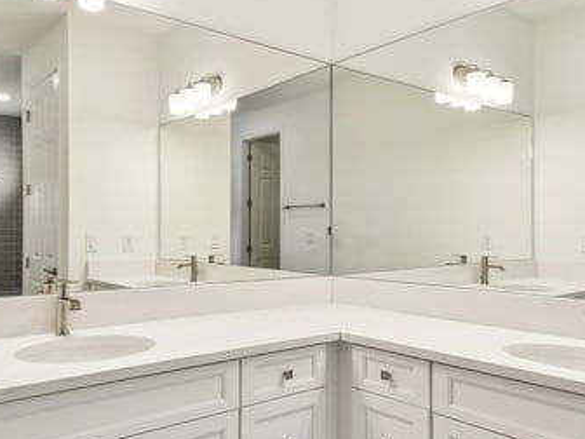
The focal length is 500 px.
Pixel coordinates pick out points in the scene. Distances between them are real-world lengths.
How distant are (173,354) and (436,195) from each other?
1.40 metres

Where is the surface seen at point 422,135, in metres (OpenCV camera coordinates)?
(0.56, -0.37, 2.34)

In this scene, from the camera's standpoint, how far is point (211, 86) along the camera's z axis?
215 cm

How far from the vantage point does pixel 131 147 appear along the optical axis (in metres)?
1.89

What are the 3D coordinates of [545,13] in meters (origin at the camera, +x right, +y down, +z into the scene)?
(0.86, -0.72, 1.89)

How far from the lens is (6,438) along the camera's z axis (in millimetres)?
1025

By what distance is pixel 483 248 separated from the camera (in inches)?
82.1

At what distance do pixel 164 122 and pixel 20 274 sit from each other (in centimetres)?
82

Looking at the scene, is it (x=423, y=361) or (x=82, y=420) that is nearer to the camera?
(x=82, y=420)

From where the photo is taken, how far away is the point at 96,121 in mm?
1783

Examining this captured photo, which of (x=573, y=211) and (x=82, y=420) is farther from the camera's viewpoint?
(x=573, y=211)

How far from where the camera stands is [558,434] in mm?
1310

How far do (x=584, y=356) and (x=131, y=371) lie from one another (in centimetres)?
133

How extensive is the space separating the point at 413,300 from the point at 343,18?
4.64 ft

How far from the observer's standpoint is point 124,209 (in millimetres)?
1845

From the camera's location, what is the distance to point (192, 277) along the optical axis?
6.69ft

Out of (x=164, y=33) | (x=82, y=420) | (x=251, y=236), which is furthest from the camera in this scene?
(x=251, y=236)

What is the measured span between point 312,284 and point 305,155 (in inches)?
25.0

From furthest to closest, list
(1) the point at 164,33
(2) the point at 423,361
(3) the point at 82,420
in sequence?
1. (1) the point at 164,33
2. (2) the point at 423,361
3. (3) the point at 82,420

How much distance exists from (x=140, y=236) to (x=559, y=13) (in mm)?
1668

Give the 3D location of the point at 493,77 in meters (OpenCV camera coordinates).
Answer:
(0.75, -0.54, 2.06)

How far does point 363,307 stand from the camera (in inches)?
93.9
